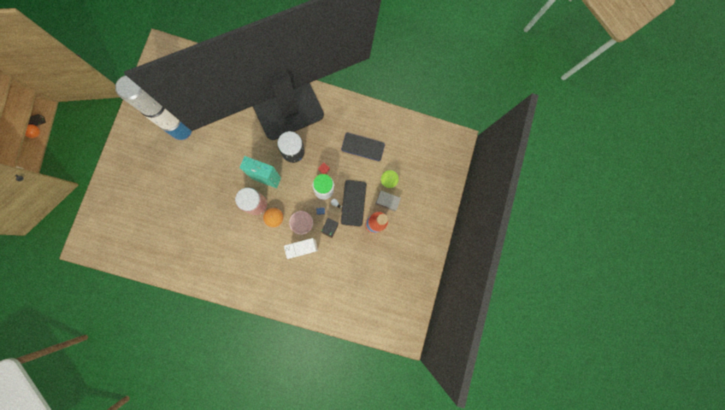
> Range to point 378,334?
1.26 m
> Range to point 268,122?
1.30 m
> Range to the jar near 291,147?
1.19 m
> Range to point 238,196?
1.14 m
